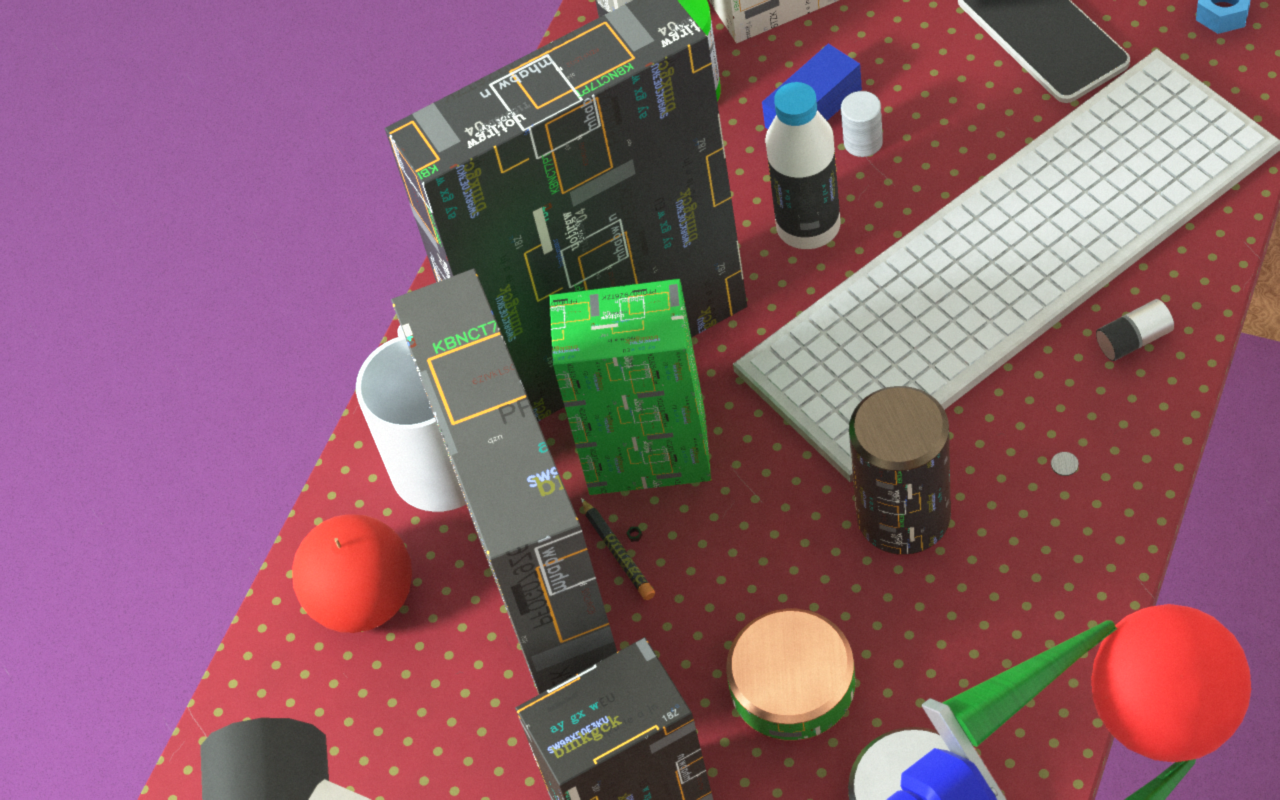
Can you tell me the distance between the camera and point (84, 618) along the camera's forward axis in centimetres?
270.7

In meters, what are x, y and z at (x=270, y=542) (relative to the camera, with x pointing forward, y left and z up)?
(2.732, 0.437, -0.169)

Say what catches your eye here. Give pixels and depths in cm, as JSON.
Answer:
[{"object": "can", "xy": [901, 469], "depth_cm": 151.1}]

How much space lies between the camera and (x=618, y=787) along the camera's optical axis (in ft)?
4.607

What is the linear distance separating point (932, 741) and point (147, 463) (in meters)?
1.546

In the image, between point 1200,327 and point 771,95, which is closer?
point 1200,327

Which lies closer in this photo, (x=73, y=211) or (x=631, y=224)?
(x=631, y=224)

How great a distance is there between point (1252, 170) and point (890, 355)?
0.322 metres

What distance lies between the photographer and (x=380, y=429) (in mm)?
1597

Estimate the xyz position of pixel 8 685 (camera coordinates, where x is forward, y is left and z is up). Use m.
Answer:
(2.671, 0.730, -0.330)

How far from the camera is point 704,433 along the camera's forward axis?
1.642 metres

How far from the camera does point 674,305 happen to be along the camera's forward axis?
5.051 feet

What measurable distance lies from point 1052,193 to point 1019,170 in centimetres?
3.2

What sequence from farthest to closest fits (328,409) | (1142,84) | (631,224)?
(328,409) > (1142,84) > (631,224)

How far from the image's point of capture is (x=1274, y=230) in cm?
254.6

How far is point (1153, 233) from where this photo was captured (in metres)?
1.715

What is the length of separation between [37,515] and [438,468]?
1308mm

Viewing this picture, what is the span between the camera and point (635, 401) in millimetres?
1569
